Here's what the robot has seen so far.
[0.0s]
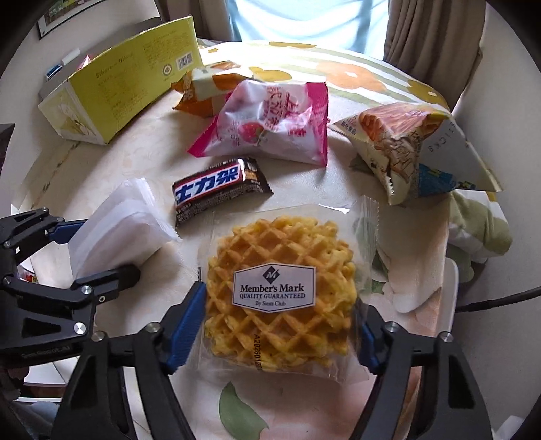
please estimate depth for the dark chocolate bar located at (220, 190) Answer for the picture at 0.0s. 14.0cm
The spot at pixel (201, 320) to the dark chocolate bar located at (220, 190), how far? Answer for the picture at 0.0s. 8.7cm
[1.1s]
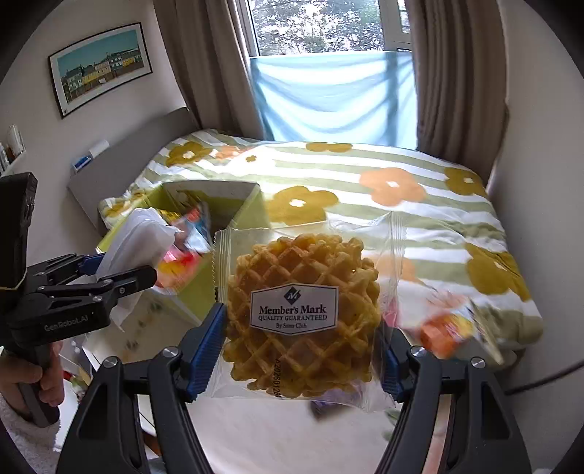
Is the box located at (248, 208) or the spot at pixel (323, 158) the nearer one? the box located at (248, 208)
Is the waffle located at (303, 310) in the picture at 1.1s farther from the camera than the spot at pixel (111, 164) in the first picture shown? nope
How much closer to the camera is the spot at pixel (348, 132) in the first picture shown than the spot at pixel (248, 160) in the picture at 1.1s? 97.9cm
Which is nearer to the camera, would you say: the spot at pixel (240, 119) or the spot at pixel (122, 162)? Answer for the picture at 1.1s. the spot at pixel (122, 162)
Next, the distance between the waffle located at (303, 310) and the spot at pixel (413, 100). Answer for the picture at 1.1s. 147.8cm
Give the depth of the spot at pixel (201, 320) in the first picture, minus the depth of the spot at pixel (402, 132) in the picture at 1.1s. -107.5cm
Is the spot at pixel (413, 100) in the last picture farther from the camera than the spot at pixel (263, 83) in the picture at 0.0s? yep
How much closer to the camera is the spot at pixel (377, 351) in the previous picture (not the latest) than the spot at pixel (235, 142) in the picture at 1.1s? 132.1cm
